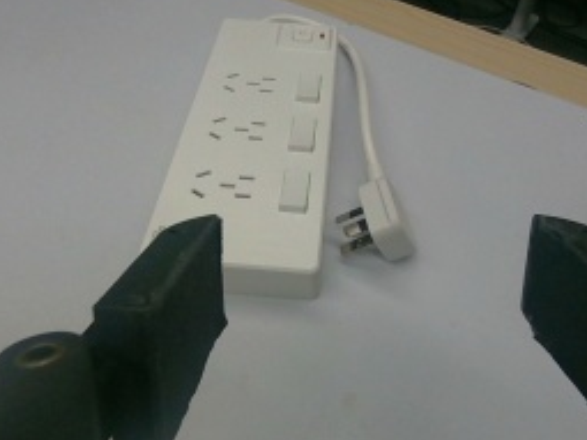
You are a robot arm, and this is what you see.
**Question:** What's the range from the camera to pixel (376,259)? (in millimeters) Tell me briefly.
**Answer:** About 266 mm from the camera.

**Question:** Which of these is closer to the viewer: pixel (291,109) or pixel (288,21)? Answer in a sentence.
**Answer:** That would be pixel (291,109).

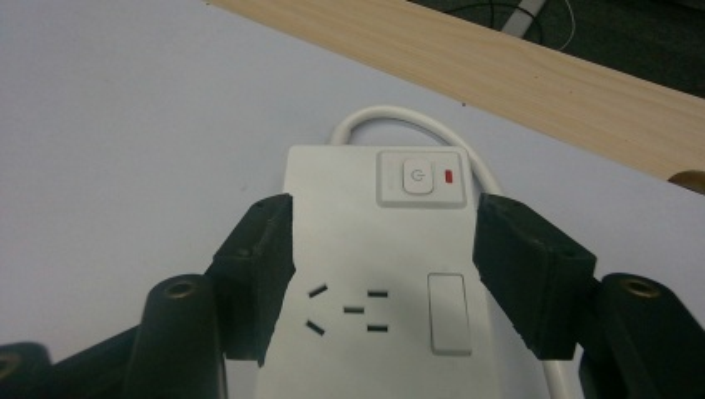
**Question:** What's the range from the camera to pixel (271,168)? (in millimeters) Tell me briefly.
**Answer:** About 195 mm from the camera.

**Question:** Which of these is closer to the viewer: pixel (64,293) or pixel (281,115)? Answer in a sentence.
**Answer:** That would be pixel (64,293).

